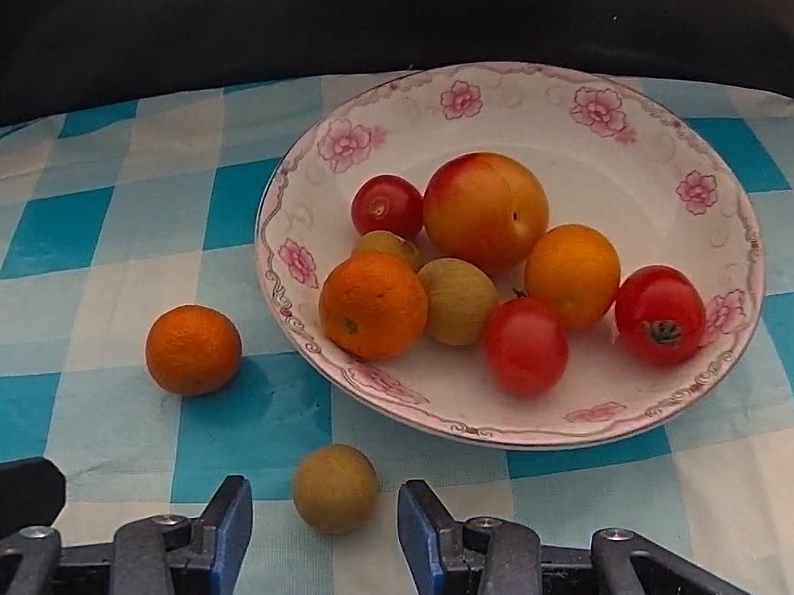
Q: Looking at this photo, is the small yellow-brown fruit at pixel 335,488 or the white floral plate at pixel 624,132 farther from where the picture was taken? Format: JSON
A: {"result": "white floral plate"}
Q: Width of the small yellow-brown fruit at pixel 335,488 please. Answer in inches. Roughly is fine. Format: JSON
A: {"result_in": 1}
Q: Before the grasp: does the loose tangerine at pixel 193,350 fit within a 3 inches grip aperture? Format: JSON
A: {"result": true}
